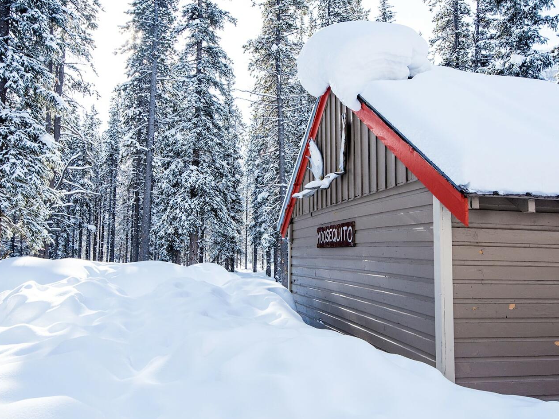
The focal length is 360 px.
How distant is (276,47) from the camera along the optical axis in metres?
15.8

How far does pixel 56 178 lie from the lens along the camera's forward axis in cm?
1642

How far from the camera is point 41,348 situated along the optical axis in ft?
12.6

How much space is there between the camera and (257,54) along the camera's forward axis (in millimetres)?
16735

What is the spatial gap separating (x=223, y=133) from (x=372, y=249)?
1462cm

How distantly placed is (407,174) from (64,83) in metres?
16.9

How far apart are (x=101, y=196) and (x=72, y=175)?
458 centimetres

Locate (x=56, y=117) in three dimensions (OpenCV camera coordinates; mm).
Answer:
(-9281, -3830, 15356)

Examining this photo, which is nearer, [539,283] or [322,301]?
[539,283]

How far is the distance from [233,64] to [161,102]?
4.39 m

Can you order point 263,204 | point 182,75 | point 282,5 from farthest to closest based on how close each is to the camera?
point 263,204 > point 182,75 > point 282,5

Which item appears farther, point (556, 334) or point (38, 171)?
point (38, 171)

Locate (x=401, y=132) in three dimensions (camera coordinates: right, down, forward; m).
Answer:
(1.52, -0.96, 4.41)

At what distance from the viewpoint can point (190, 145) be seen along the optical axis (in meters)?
17.8

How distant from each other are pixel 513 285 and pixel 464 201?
138 centimetres

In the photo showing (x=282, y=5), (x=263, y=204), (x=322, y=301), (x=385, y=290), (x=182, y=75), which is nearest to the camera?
(x=385, y=290)

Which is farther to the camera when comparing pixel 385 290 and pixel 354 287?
pixel 354 287

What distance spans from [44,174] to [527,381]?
13221mm

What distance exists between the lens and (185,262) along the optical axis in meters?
23.9

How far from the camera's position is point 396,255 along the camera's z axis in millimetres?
4840

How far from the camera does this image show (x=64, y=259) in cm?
921

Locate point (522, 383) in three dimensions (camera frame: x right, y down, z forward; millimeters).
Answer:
(2669, 1911, 3884)

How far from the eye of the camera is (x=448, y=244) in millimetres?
3917
